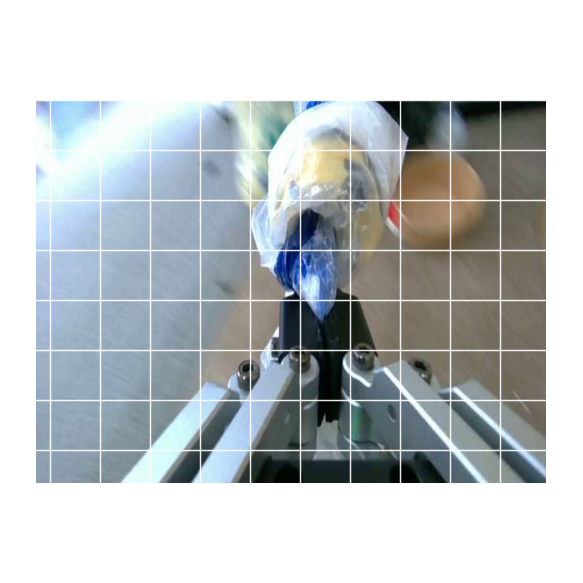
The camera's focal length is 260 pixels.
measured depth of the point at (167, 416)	52.5 cm
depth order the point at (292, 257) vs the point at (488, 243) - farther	The point at (488, 243)
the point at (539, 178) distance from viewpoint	51.5 cm
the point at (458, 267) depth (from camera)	47.6 cm
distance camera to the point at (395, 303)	48.6 cm
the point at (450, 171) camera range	50.8 cm
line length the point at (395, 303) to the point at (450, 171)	23.2 cm
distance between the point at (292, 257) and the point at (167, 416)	51.5 cm
